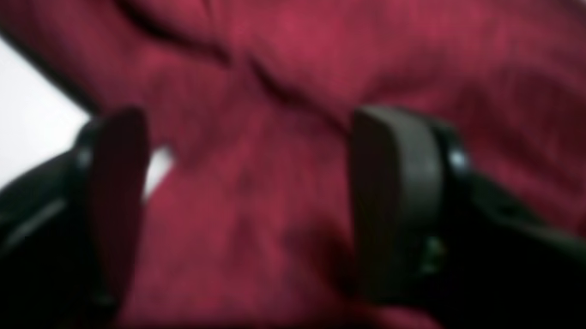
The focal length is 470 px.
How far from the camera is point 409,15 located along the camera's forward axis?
16.6 cm

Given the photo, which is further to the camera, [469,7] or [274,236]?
[469,7]

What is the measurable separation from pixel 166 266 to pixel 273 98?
62 millimetres

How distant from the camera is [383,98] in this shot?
0.153 m

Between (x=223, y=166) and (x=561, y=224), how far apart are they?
0.381 feet

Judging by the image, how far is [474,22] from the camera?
18.3 cm

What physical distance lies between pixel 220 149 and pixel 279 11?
5.2 cm

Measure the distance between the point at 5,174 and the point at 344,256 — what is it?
9.4 cm

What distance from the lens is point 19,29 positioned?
12.2 cm

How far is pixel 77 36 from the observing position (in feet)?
0.404

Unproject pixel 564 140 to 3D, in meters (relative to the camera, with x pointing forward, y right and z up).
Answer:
(0.180, 0.099, 0.009)

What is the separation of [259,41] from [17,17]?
6.9 cm

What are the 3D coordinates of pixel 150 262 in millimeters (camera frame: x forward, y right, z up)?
(114, -36, -25)

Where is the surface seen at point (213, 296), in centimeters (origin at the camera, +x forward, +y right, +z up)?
(10.9, -1.9, -3.1)

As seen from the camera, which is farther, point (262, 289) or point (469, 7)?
point (469, 7)

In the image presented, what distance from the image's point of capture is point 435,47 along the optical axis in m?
0.162

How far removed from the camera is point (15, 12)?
0.393 ft

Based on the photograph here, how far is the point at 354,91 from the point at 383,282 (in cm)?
7.4

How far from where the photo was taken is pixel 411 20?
0.543 feet

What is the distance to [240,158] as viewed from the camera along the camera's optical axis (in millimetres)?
141
